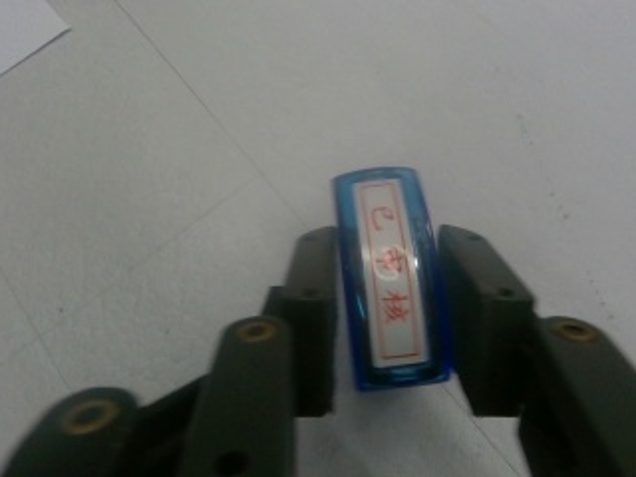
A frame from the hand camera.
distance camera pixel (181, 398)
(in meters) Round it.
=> 0.07 meters
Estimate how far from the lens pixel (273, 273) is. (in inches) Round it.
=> 6 inches
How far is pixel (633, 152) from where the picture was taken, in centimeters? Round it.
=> 15 centimeters
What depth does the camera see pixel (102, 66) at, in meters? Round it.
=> 0.18 meters
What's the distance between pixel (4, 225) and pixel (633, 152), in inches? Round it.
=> 9 inches
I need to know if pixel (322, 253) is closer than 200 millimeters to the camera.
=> Yes
